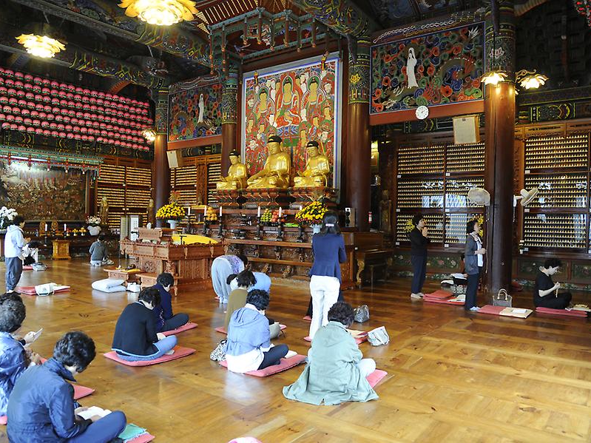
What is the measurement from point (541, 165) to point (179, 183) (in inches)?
352

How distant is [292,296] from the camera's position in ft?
22.8

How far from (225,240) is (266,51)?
4.40 meters

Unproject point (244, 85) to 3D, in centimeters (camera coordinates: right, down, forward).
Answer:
(-114, -304, 1071)

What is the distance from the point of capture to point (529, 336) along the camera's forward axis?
4752 mm

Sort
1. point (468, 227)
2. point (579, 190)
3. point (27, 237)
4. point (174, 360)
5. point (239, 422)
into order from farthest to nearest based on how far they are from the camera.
point (27, 237)
point (579, 190)
point (468, 227)
point (174, 360)
point (239, 422)

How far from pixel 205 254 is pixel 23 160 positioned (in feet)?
23.4

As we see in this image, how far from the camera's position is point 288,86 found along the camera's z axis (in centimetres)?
1002

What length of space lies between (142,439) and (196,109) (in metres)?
10.0

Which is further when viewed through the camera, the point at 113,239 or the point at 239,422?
the point at 113,239

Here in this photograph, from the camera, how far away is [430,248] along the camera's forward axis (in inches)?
369

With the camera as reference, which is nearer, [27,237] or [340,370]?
[340,370]

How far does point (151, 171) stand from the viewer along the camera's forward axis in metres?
14.6

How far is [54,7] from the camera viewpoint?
8.12 metres

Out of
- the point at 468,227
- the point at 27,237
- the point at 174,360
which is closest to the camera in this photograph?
the point at 174,360

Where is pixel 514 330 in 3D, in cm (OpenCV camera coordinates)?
(230, 114, 504)

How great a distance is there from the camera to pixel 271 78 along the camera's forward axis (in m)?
10.3

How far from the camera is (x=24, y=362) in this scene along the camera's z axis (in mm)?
2826

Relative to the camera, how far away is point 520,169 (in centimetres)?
859

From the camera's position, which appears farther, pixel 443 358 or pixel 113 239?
pixel 113 239

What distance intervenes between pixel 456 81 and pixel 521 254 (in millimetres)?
3228

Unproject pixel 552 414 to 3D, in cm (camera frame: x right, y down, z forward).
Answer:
(154, 115, 287)

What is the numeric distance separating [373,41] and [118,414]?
25.7 ft
